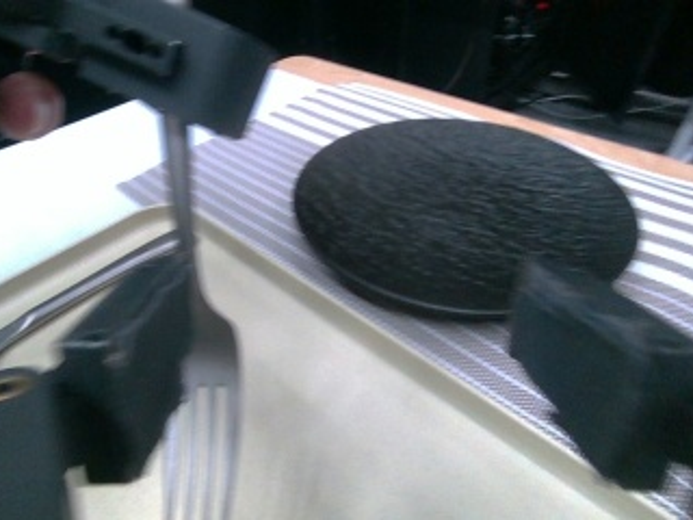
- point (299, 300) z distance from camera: 0.26 meters
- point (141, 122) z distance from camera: 0.44 meters
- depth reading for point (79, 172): 0.38 meters
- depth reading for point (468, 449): 0.20 meters
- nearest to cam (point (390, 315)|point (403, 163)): point (390, 315)
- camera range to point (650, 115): 1.79 meters
